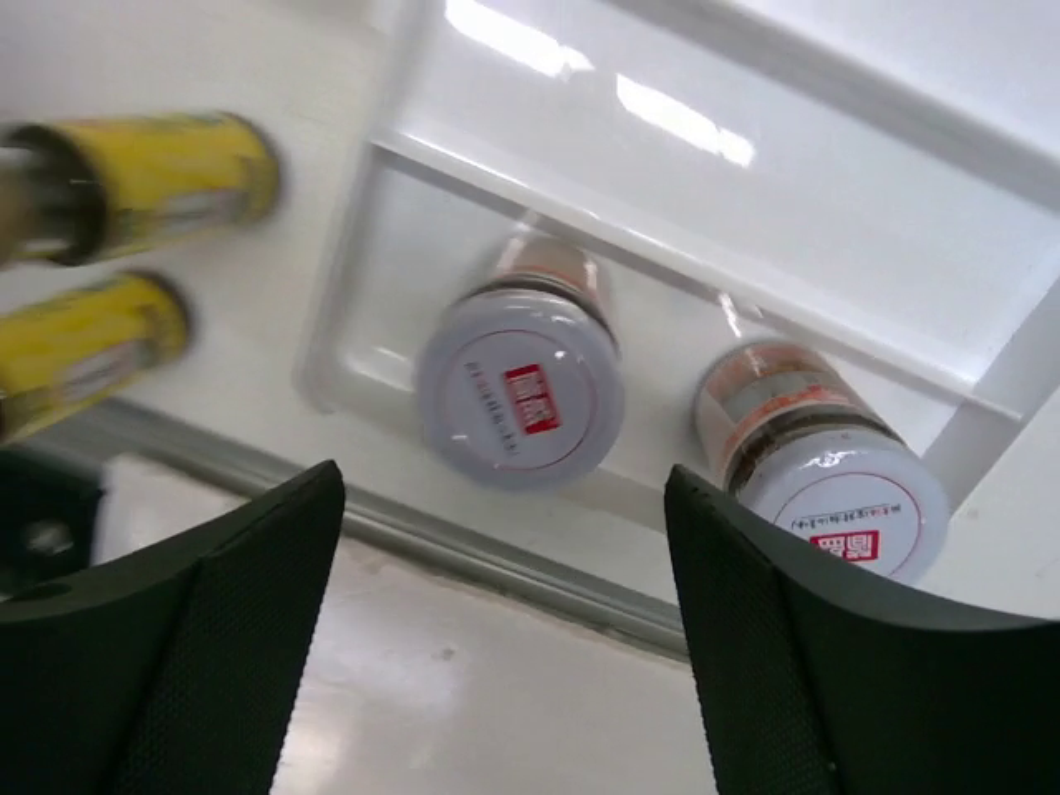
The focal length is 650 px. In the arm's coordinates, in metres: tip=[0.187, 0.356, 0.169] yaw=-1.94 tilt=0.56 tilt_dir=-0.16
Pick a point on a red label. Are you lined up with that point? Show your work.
Red label: pixel (527, 388)
Spot straight below the gripper: (526, 419)
Error right in the picture ≈ 0.000 m
Error up in the picture ≈ 0.009 m
Picture right, in the arm's axes = (cos(yaw), sin(yaw)) = (cos(-1.94), sin(-1.94)) = (-0.361, -0.933)
Picture up, in the arm's axes = (-sin(yaw), cos(yaw)) = (0.933, -0.361)
Move = error right × picture right + error up × picture up = 0.000 × (-0.361, -0.933) + 0.009 × (0.933, -0.361) = (0.008, -0.003) m
Target = tip + move = (0.187, 0.356) + (0.008, -0.003) = (0.195, 0.353) m
Length of the move = √(0.008² + (-0.003)²) = 0.009 m
Lined up (within 0.02 m)? 0.009 < 0.02, so yes
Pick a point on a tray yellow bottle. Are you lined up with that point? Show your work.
Tray yellow bottle: pixel (78, 346)
Spot straight below the gripper: (526, 419)
Error right in the picture ≈ -0.163 m
Error up in the picture ≈ 0.010 m
Picture right, in the arm's axes = (cos(yaw), sin(yaw)) = (cos(-1.94), sin(-1.94)) = (-0.361, -0.933)
Picture up, in the arm's axes = (-sin(yaw), cos(yaw)) = (0.933, -0.361)
Move = error right × picture right + error up × picture up = -0.163 × (-0.361, -0.933) + 0.010 × (0.933, -0.361) = (0.068, 0.148) m
Target = tip + move = (0.187, 0.356) + (0.068, 0.148) = (0.255, 0.504) m
Length of the move = √(0.068² + 0.148²) = 0.163 m
Lined up (within 0.02 m)? 0.163 ≥ 0.02, so no
